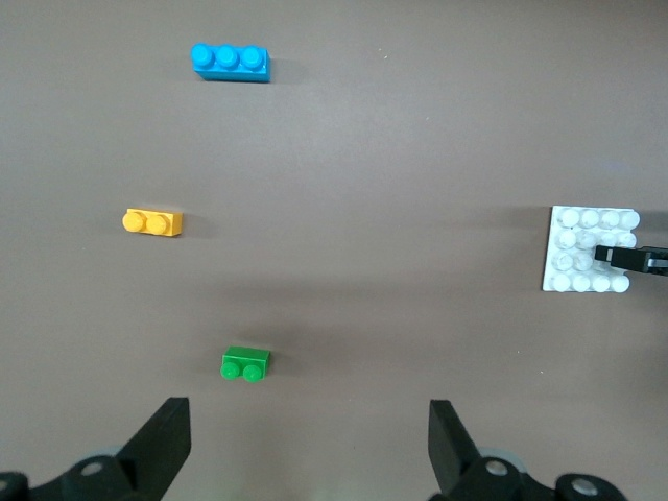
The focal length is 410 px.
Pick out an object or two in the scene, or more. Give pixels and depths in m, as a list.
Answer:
- longer blue brick [231, 62]: 0.512 m
- yellow block [152, 222]: 0.542 m
- green two-stud brick [246, 363]: 0.588 m

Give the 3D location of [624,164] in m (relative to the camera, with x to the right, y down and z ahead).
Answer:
(0.427, -0.135, 0.595)

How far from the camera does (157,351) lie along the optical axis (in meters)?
0.622

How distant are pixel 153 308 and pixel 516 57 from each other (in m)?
0.642

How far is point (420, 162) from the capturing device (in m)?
0.586

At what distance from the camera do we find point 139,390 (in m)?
0.631

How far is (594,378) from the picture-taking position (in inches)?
25.53

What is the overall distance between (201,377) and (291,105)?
1.418 ft

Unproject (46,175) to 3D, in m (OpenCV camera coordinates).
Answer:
(-0.417, -0.114, 0.575)

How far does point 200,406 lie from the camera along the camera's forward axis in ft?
2.093

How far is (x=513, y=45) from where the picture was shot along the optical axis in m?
0.563

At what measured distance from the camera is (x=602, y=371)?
25.47 inches

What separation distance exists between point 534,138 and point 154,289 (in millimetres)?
605

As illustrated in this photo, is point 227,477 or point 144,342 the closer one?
point 144,342

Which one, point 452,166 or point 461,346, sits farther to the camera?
point 461,346

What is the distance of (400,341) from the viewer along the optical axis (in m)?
0.629

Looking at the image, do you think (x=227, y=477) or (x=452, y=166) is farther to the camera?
(x=227, y=477)

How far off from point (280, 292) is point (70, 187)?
33.8 centimetres
